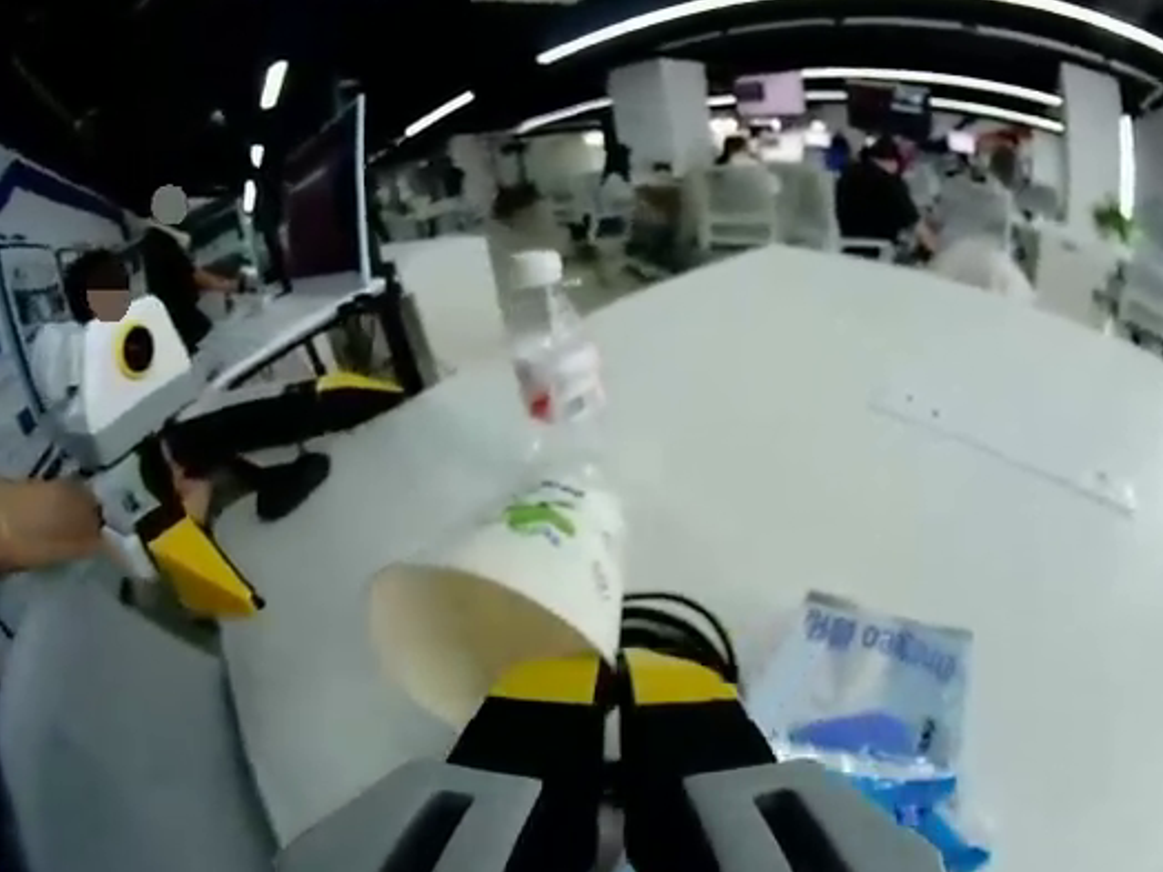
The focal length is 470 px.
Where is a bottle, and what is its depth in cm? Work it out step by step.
Location: (555, 351)
Endpoints: (515, 371), (598, 358)
Apparent span = √((598 − 515)² + (371 − 358)²) = 84 px
True span ≈ 5.7 cm
Depth = focal length × true span ÷ apparent span = 470 × 5.7 ÷ 84 = 31.9 cm
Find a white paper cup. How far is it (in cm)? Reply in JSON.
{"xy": [524, 589], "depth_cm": 10.1}
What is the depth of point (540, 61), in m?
4.026
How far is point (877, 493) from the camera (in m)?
0.305
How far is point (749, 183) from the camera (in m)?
2.374
